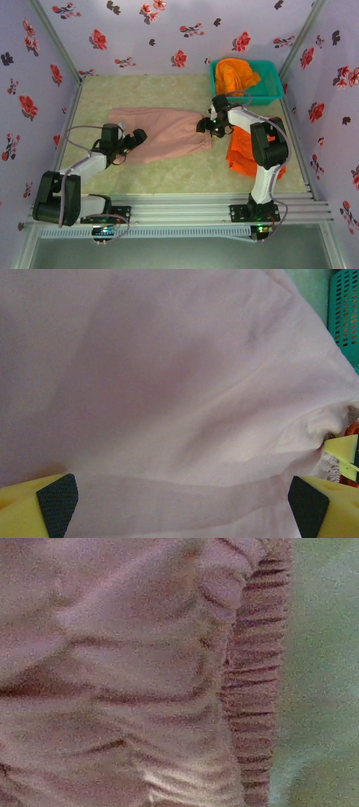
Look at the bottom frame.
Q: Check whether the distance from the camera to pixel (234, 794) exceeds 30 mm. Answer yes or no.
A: yes
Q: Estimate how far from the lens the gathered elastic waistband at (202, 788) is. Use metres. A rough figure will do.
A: 0.07 m
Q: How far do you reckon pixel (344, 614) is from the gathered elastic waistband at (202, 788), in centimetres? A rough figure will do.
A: 4 cm
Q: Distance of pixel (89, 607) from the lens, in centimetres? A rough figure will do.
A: 5 cm
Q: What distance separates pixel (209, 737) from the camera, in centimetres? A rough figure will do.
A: 6 cm
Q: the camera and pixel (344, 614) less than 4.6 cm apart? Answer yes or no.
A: no
